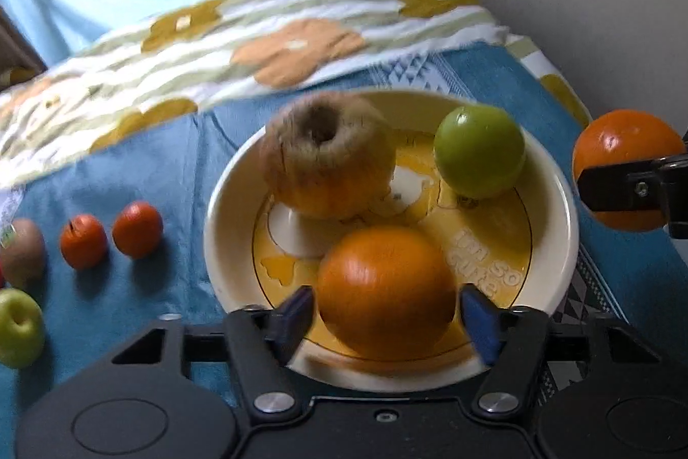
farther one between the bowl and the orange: The bowl.
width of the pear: 6.7 centimetres.
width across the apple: 5.4 centimetres.
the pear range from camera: 18.0 centimetres.
